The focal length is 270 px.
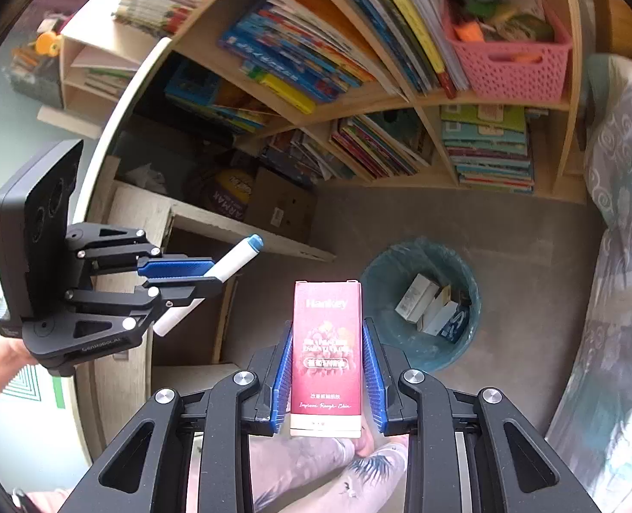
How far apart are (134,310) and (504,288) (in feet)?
2.302

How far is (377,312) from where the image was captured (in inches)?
21.84

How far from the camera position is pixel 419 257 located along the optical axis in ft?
1.582

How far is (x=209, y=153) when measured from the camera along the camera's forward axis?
0.829 metres

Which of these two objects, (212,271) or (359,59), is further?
(359,59)

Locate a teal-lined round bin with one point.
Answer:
[462, 276]

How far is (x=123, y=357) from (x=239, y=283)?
79.6 cm

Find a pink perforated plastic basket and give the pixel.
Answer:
(510,70)

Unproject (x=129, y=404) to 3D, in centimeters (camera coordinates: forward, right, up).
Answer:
(38.8, -40.0, -30.6)

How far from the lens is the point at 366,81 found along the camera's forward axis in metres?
0.458

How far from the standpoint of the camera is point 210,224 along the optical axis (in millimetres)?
532

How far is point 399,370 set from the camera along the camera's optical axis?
80mm

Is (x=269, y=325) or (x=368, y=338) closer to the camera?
(x=368, y=338)

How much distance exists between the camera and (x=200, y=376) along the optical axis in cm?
89.1

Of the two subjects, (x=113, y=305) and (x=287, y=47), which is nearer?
(x=113, y=305)

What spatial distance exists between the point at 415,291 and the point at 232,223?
447 mm

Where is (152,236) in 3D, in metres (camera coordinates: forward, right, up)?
(0.426, -0.307, 0.039)

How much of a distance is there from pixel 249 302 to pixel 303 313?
3.471 feet

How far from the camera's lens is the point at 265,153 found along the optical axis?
80.2 cm
